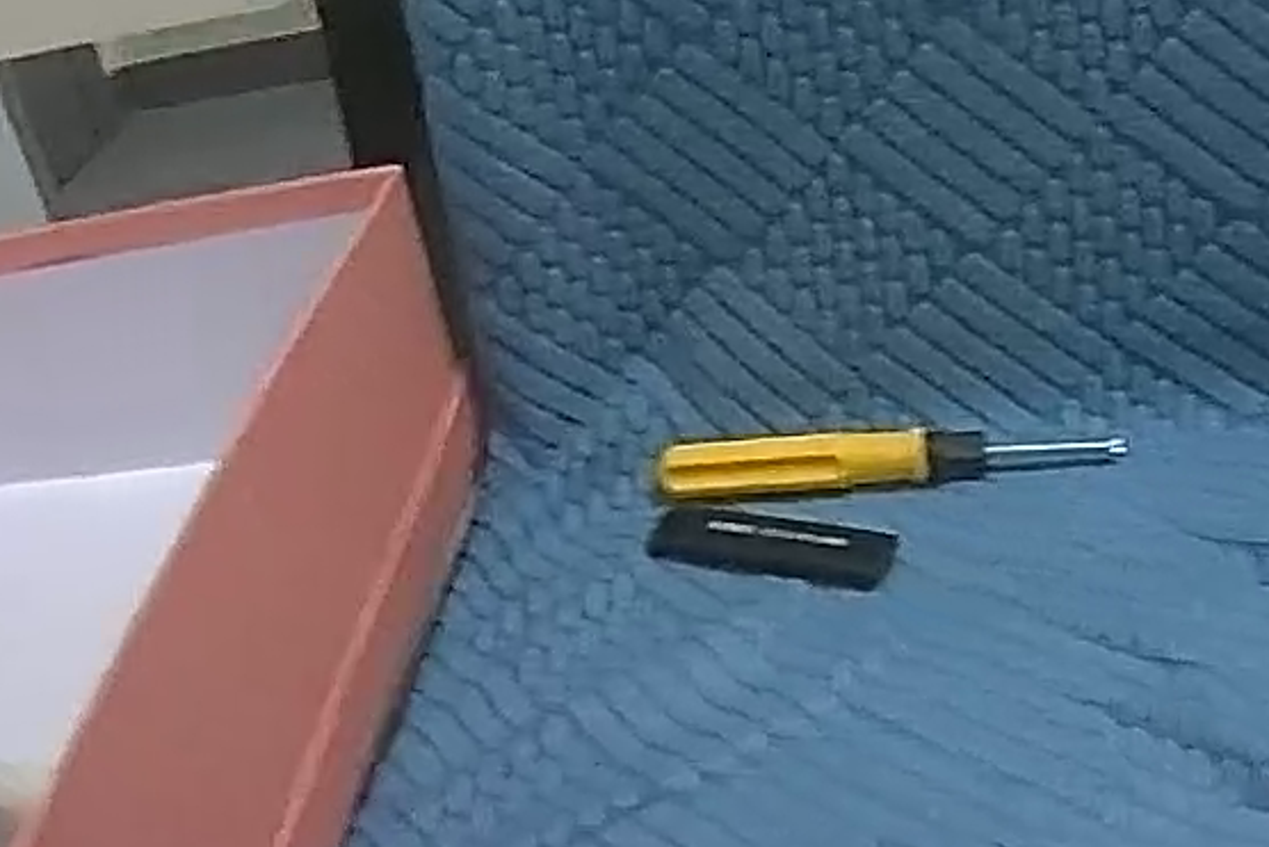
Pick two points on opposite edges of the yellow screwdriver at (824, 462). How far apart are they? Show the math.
Physical size ≈ 16.6 cm
Edge pixels: (655, 474), (1127, 443)
Apparent size = √((1127 − 655)² + (474 − 443)²) = 473 px
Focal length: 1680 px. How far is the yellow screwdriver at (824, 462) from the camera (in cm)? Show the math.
Depth = focal length × physical size / apparent size = 1680 × 16.6 / 473 = 59.0 cm
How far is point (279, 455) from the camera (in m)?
0.478
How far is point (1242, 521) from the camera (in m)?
0.553
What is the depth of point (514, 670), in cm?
58.7
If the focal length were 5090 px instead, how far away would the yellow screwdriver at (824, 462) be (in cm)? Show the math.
Depth = focal length × physical size / apparent size = 5090 × 16.6 / 473 = 178.6 cm
